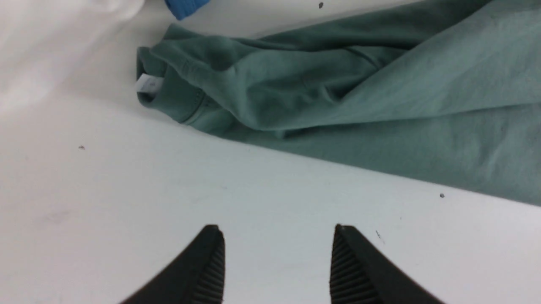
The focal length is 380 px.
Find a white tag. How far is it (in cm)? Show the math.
Pixel: (149, 82)
Edges: (136, 81), (160, 87)
Apparent span = √((160 − 136)² + (87 − 81)²) = 25 px
Physical span ≈ 1.5 cm
Distance = focal length × physical span / apparent span = 380 × 1.5 / 25 = 22.8 cm
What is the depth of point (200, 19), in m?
0.250
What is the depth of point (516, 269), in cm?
33.3
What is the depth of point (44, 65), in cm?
22.5
